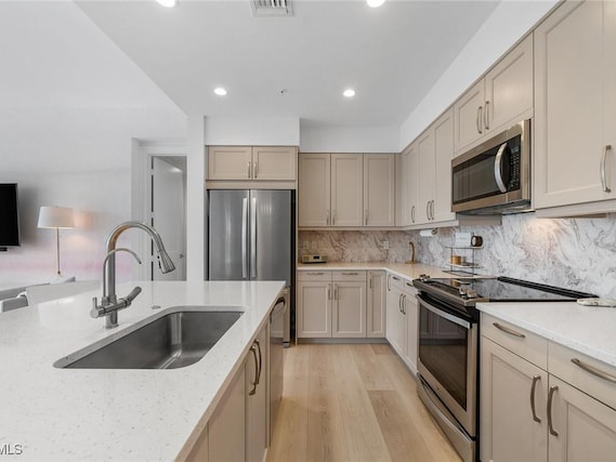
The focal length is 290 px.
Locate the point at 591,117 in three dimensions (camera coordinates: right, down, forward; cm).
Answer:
(114, -46, 125)

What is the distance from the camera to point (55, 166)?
12.7ft

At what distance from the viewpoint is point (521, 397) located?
4.29ft

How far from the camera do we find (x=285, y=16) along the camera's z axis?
1844mm

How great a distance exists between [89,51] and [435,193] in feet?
11.1

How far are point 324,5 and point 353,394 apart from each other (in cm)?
274

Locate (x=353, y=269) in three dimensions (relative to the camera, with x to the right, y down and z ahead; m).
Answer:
(0.51, 0.45, 3.41)

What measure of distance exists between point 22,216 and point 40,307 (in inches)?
144

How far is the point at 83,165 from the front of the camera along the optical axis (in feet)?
12.7

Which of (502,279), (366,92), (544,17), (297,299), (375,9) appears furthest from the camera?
(297,299)

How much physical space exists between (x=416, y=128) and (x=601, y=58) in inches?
81.9

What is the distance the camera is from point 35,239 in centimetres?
389

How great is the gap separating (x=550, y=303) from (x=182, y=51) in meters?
2.84

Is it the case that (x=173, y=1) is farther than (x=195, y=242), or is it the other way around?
(x=195, y=242)

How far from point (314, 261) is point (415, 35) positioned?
250 cm

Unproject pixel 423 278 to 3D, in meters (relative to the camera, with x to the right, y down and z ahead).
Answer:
(0.88, 0.36, 2.30)

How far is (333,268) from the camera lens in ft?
11.2

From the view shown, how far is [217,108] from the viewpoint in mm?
3211

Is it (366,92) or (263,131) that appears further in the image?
(263,131)

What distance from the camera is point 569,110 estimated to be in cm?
135

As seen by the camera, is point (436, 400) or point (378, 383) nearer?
point (436, 400)

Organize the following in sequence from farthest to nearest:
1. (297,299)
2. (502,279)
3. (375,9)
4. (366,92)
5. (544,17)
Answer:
(297,299), (366,92), (502,279), (375,9), (544,17)

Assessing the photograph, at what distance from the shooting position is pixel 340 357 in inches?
122
